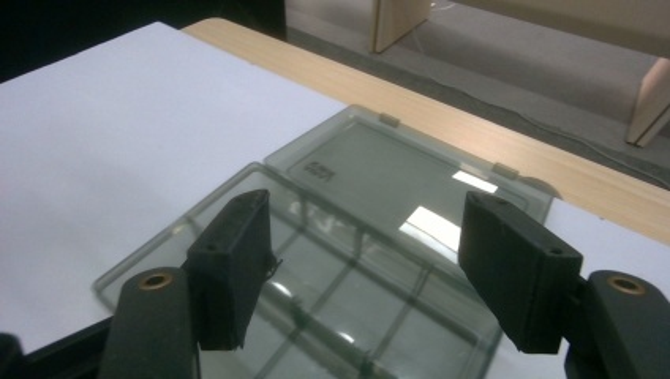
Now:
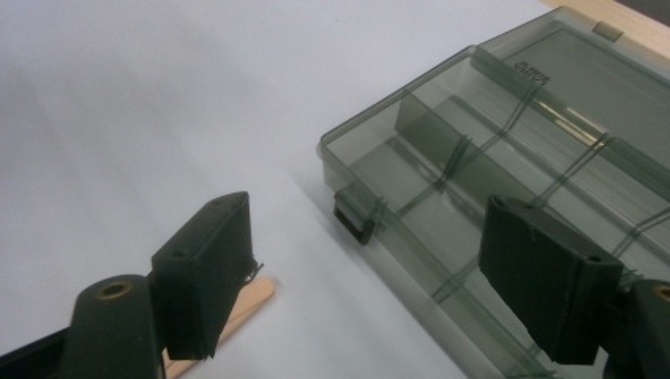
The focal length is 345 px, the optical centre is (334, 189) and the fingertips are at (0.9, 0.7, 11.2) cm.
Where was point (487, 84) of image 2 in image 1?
[278, 190]
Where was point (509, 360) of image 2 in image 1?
out of view
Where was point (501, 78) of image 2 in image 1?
[289, 184]
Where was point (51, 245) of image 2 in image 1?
out of view
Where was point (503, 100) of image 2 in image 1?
[294, 201]
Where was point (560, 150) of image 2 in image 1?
[343, 241]
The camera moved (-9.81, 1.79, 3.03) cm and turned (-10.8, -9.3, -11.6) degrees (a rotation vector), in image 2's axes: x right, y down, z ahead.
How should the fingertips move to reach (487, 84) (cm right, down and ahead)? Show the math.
Same point in image 1: (278, 190)
Lens distortion: small
With the camera's turn undone = (278, 190) rotated by (10.8, 9.3, 11.6) degrees = (341, 119)
Parallax in x = 341 − 487 = -146 px
Pixels from centre = 341 − 334 = 7 px
Depth = (focal length × move right − pixels from centre × move ahead) ÷ parallax = (345 × (-9.81) − 7 × 3.03) ÷ (-146) = (-3384.45 − 21.21) ÷ (-146) = -3405.66 ÷ (-146) = 23.3 cm
Right of the camera = (x − centre x) × depth ÷ focal length = (487 − 334) × 23.3 ÷ 345 = 10.3 cm
Down from the camera = (y − centre y) × depth ÷ focal length = (84 − 189) × 23.3 ÷ 345 = -7.1 cm
Offset = (right, down, depth) − fingertips = (10.3, -7.1, 23.3) − (0.9, 0.7, 11.2) = (9.4, -7.8, 12.1) cm
If I closed now, would that point be between the fingertips? no
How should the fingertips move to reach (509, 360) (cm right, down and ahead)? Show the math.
Same point in image 1: out of view, so can't triangulate
Estimated depth ≈ 14.3 cm
Right of the camera = (x − centre x) × depth ÷ focal length = (509 − 334) × 14.3 ÷ 345 = 7.3 cm
Down from the camera = (y − centre y) × depth ÷ focal length = (360 − 189) × 14.3 ÷ 345 = 7.1 cm
Offset = (right, down, depth) − fingertips = (7.3, 7.1, 14.3) − (0.9, 0.7, 11.2) = (6.4, 6.4, 3.1) cm
If I closed now, would that point be between the fingertips? no
